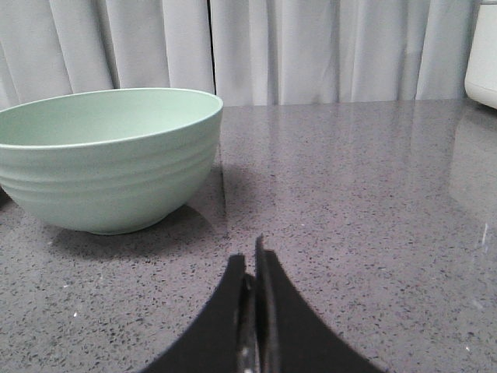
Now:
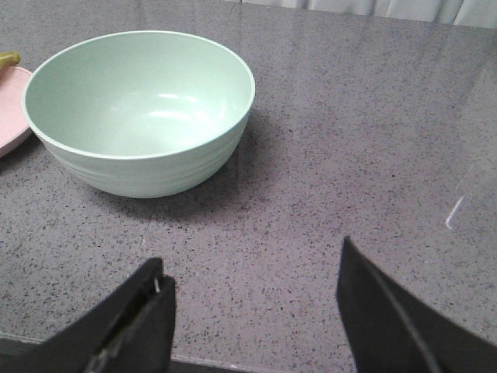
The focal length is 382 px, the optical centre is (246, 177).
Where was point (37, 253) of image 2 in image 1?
out of view
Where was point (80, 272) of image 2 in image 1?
[13, 318]
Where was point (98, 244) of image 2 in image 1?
[42, 288]
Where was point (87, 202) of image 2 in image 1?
[37, 252]
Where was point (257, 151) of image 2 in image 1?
[237, 193]
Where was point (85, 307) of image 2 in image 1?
[11, 353]
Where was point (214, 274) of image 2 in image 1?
[189, 301]
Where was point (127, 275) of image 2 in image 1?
[75, 314]
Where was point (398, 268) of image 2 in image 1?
[423, 270]
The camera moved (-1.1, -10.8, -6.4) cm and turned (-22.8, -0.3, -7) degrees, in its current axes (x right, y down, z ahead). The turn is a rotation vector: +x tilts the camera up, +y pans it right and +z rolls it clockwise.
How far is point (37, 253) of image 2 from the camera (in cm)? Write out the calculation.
Match in image 1: out of view, so can't triangulate
Depth ≈ 32.6 cm
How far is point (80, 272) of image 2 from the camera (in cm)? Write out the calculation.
Match in image 1: (13, 318)
Lens distortion: small
Corrected for the turn = (13, 318) rotated by (22.8, 0.3, 7) degrees = (21, 133)
Disparity in y = 133 - 272 = -139 px
Pixels from centre = 133 - 177 = -44 px
Depth = (focal length · move down - pixels from centre · move ahead) / disparity = (382 · (-10.8) - (-44) · (-6.4)) / (-139) = (-4125.6 - 281.6) / (-139) = -4407.2 / (-139) = 31.7 cm
